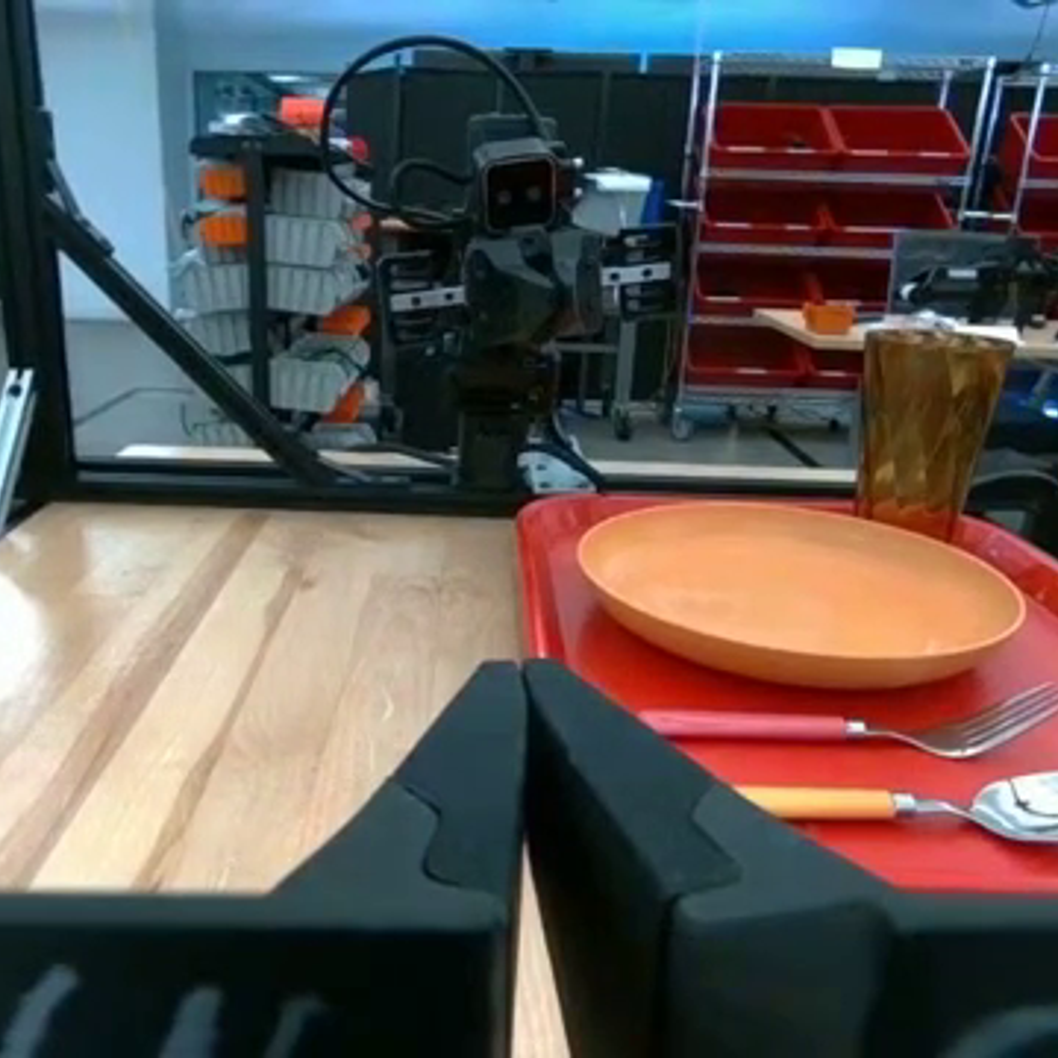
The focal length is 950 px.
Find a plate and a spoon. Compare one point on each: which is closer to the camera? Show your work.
Plate: pixel (800, 598), depth ≈ 58.1 cm
Spoon: pixel (1053, 806), depth ≈ 37.0 cm
Depths: 37.0 < 58.1
Closer to the camera: spoon
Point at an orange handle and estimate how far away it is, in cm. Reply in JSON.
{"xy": [806, 797], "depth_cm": 38.5}
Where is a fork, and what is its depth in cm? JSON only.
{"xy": [956, 739], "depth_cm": 44.2}
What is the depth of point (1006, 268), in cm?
245.3
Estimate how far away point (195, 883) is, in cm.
34.6
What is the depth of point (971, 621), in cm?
51.5
